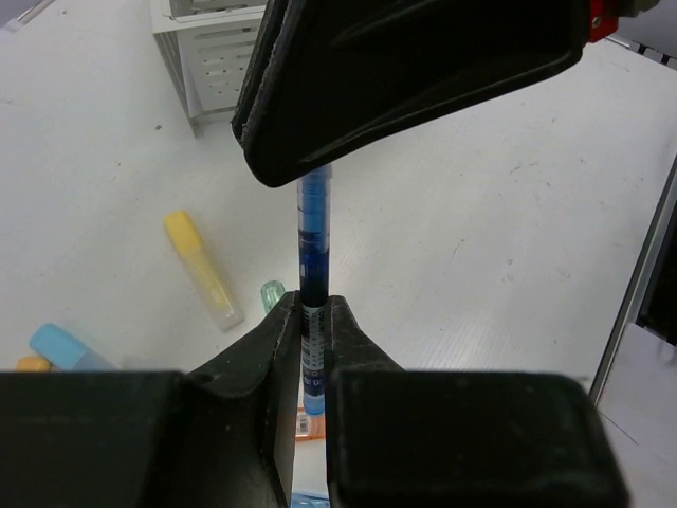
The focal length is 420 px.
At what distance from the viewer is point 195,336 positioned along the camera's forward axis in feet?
1.17

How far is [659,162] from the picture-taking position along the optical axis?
439 millimetres

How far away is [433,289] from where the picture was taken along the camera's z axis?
14.98 inches

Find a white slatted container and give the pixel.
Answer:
(211,53)

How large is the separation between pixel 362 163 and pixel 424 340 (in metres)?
0.18

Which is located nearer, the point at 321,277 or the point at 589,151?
the point at 321,277

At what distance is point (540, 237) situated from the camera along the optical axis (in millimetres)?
403

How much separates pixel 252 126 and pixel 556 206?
0.40 metres

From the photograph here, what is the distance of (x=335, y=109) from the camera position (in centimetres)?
9.5

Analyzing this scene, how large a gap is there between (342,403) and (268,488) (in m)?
0.05

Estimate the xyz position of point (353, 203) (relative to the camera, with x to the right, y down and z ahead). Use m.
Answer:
(0.023, -0.053, 0.408)

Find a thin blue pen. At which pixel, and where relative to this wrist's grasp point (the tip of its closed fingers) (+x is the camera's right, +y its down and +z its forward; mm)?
(314,237), offset (1, -23, -23)

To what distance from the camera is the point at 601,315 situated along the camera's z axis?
37.8cm

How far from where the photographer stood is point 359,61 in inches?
3.54

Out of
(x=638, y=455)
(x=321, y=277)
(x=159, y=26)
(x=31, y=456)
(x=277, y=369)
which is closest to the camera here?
(x=31, y=456)

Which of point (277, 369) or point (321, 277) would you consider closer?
point (277, 369)

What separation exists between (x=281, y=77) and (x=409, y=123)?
0.105 feet

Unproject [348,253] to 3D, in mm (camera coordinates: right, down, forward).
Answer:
(17, -4, 389)

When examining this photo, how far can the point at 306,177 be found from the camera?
0.12 meters
